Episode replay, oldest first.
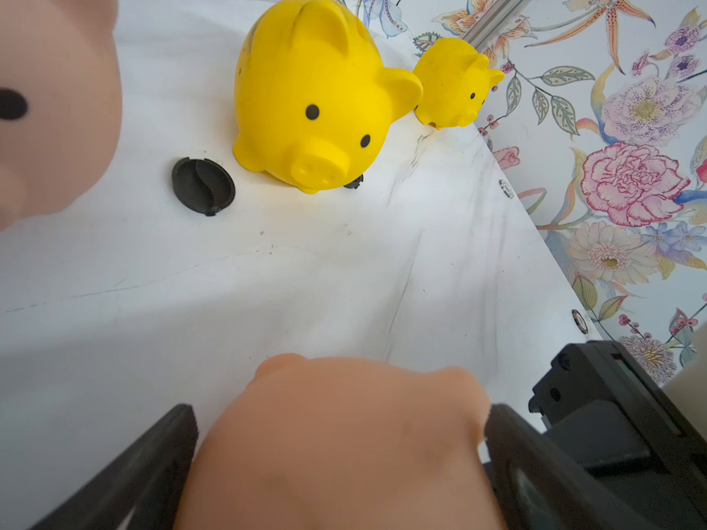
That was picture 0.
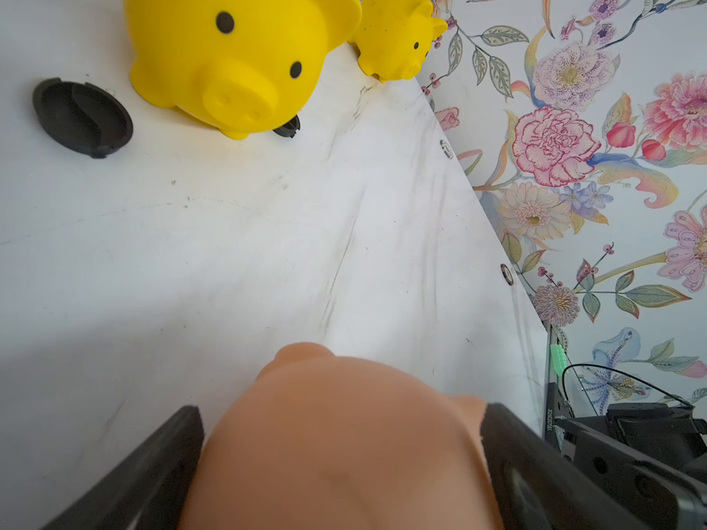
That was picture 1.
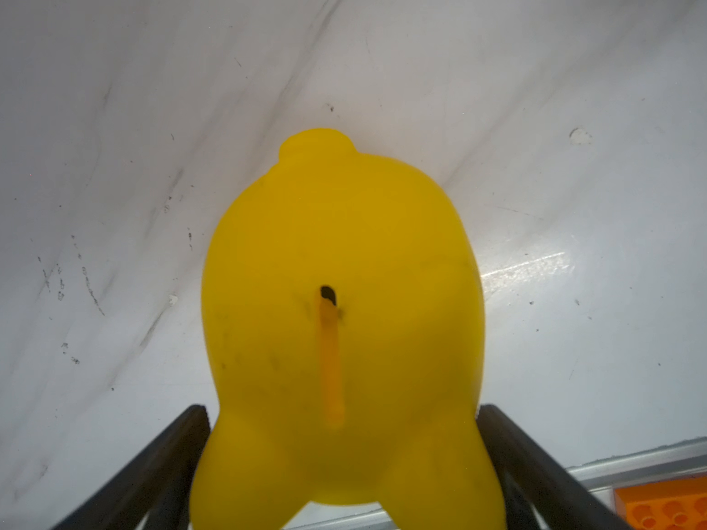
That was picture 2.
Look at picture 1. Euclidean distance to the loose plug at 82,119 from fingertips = 0.165 metres
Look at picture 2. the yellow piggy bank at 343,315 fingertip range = 0.041 metres
